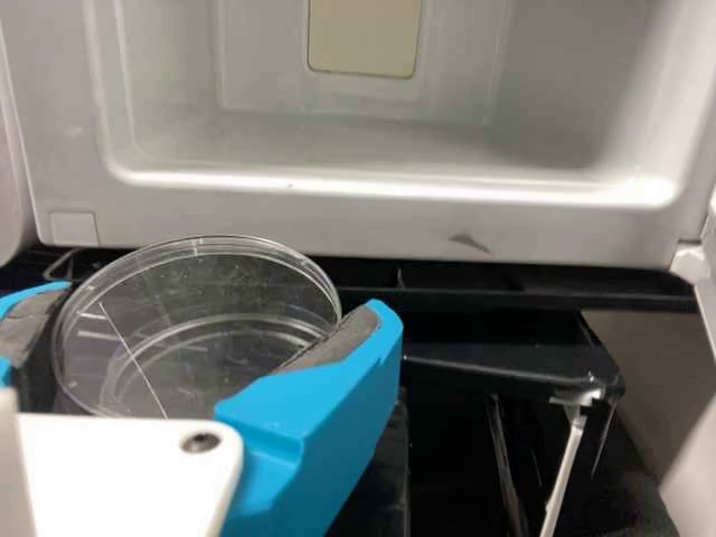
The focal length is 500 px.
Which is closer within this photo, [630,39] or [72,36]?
[72,36]

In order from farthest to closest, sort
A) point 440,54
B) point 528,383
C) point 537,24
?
point 440,54 > point 537,24 > point 528,383

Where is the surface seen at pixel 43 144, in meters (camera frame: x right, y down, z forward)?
(-0.133, -0.052, 0.214)

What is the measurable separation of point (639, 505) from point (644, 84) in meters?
0.246

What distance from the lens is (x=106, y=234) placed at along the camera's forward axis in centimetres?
23.1

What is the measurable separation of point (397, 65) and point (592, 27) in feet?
0.617

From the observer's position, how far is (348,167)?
0.926 ft

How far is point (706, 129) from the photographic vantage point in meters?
0.236

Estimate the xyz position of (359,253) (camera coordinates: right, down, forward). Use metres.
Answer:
(0.001, -0.007, 0.247)

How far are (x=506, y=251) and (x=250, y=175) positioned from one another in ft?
0.433

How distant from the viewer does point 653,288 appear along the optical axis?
0.868 feet

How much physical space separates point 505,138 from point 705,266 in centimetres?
24.6

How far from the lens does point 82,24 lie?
198 millimetres

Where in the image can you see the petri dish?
(195,324)

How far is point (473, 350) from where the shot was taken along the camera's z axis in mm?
254

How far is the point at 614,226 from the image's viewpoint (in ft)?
0.834

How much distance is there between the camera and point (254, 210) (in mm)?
234

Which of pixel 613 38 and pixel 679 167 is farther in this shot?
pixel 613 38
